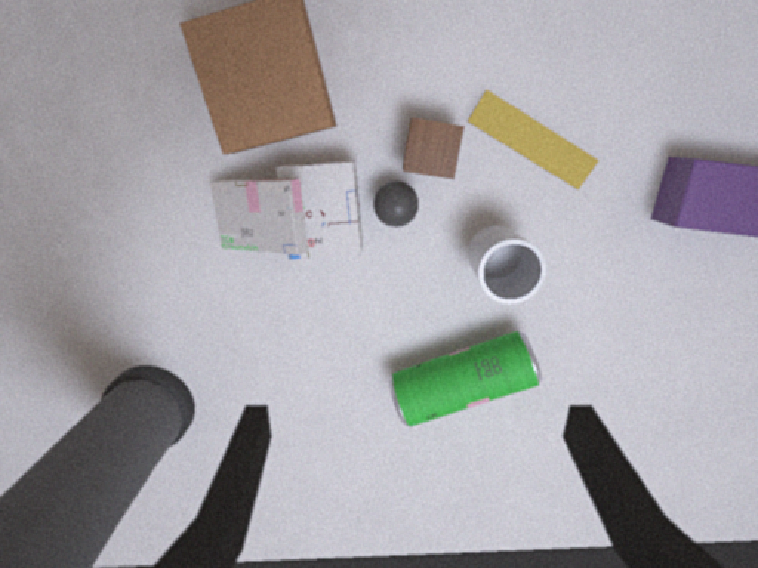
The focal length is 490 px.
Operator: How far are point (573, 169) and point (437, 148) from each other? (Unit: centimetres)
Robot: 13 centimeters
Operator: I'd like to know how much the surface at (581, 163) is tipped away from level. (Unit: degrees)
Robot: 0 deg
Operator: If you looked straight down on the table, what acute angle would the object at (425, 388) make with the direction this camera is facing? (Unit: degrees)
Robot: 64 deg
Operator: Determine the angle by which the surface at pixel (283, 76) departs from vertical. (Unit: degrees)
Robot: 90 deg
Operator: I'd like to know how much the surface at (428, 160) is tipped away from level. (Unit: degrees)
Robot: 0 deg
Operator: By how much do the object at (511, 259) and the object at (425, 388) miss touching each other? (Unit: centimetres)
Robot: 5 centimeters
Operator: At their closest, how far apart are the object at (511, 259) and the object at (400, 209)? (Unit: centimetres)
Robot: 6 centimeters
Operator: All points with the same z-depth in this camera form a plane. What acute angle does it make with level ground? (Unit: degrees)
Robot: 17 deg
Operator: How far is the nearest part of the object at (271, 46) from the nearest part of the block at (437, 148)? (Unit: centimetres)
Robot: 6 centimeters
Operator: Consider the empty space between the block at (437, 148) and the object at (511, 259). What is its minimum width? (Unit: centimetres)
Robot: 6 centimeters
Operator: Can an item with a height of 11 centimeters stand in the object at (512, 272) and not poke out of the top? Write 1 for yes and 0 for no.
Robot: 0
